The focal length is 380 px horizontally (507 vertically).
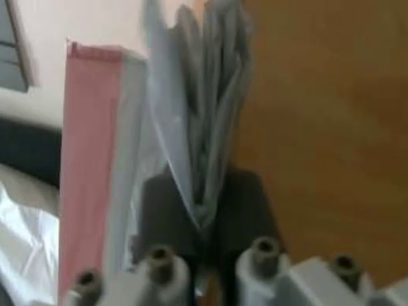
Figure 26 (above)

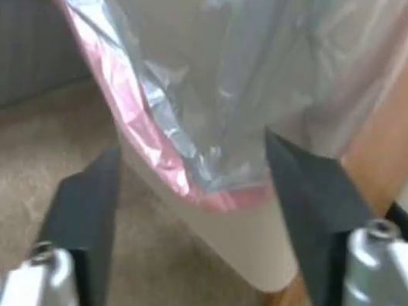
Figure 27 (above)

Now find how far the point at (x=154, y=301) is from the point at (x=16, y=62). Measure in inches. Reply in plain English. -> The point at (x=16, y=62) and the point at (x=154, y=301) are 15.9in apart.
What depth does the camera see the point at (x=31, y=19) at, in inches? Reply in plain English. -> Looking through the camera, the point at (x=31, y=19) is about 25.0in away.
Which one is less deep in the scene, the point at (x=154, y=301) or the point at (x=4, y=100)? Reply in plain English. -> Looking at the point at (x=154, y=301) and the point at (x=4, y=100), what sits nearer the lens is the point at (x=154, y=301).
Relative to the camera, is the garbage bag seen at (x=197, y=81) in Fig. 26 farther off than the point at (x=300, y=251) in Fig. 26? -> nope
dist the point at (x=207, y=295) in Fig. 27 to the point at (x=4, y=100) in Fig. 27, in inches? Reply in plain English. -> The point at (x=207, y=295) in Fig. 27 and the point at (x=4, y=100) in Fig. 27 sit about 17.8in from each other.
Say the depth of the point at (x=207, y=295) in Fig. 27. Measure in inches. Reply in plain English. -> The point at (x=207, y=295) in Fig. 27 sits 23.0in from the camera.
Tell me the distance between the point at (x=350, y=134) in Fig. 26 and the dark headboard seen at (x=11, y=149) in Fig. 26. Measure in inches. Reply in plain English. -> Measured point to point, the point at (x=350, y=134) in Fig. 26 and the dark headboard seen at (x=11, y=149) in Fig. 26 are 26.2in apart.
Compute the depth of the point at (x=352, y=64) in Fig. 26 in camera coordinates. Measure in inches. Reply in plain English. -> Along the camera's viewing axis, the point at (x=352, y=64) in Fig. 26 is 8.4in out.
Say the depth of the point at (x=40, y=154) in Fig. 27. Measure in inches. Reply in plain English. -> The point at (x=40, y=154) in Fig. 27 appears at a camera distance of 25.3in.
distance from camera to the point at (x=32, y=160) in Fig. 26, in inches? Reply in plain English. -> The distance between the lens and the point at (x=32, y=160) in Fig. 26 is 27.3in.
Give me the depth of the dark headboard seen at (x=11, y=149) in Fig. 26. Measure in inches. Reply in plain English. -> The dark headboard seen at (x=11, y=149) in Fig. 26 lies at roughly 27.3in from the camera.
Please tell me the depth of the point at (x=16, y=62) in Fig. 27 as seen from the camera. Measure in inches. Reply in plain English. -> From where the picture was taken, the point at (x=16, y=62) in Fig. 27 is about 25.6in away.
